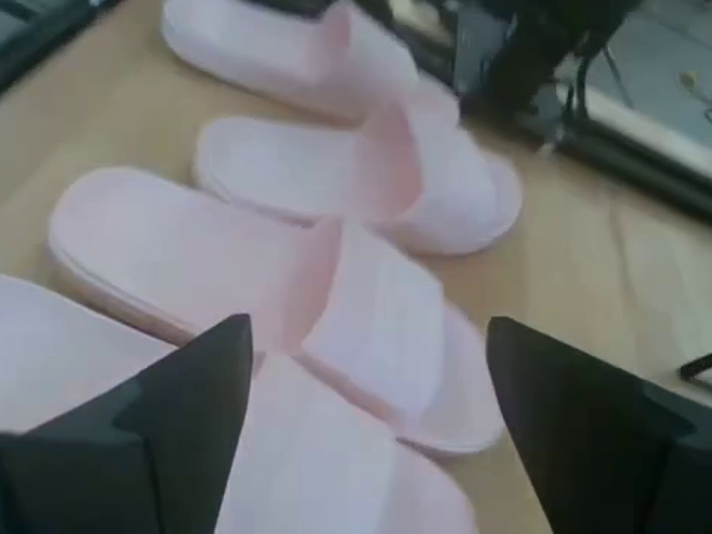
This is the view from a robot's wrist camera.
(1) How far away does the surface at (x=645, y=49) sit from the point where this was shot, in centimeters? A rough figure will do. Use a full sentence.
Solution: Seen from the camera, the surface at (x=645, y=49) lies at a depth of 370 centimeters.
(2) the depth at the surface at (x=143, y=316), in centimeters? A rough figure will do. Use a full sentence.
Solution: In camera coordinates, the surface at (x=143, y=316) has a depth of 22 centimeters.
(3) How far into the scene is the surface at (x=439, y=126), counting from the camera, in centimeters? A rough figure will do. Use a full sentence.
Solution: The camera is separated from the surface at (x=439, y=126) by 34 centimeters.
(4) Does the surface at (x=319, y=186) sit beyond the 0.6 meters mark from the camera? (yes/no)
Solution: no
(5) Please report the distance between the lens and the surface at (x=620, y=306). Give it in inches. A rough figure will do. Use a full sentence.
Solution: The z-distance from the camera to the surface at (x=620, y=306) is 16 inches.
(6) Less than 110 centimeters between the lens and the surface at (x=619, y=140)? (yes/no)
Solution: yes
